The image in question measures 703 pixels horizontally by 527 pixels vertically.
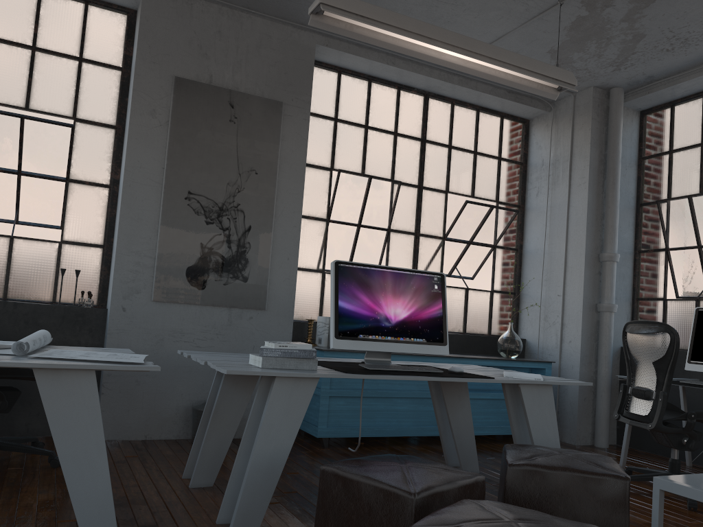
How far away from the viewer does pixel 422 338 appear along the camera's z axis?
3.37 metres

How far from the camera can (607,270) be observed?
547 centimetres

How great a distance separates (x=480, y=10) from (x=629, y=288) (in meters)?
2.94

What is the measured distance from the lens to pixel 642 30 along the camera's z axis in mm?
4544

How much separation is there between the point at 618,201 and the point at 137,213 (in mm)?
4127

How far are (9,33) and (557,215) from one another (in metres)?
4.78

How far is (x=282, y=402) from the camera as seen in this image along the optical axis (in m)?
2.64

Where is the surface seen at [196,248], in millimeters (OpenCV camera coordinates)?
(-1140, -232, 4460)

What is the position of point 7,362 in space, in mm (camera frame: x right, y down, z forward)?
(-1211, 289, 2141)

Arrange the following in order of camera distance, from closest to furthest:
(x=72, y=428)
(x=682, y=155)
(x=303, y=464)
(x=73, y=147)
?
(x=72, y=428), (x=303, y=464), (x=73, y=147), (x=682, y=155)

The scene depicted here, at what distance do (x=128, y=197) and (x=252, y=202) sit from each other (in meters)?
0.90

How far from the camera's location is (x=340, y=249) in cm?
544

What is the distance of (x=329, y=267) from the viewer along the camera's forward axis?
5464 mm

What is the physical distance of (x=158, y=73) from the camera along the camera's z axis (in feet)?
14.4

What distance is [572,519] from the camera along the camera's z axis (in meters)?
2.34

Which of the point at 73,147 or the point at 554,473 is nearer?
the point at 554,473

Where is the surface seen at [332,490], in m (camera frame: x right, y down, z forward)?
(-0.07, 0.75, 2.18)

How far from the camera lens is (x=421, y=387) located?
4.81m

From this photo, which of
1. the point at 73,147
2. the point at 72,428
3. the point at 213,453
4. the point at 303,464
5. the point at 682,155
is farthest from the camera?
the point at 682,155

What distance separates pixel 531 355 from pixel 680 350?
1296mm

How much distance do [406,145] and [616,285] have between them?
2347mm

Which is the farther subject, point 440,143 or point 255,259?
point 440,143

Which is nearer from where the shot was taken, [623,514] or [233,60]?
[623,514]
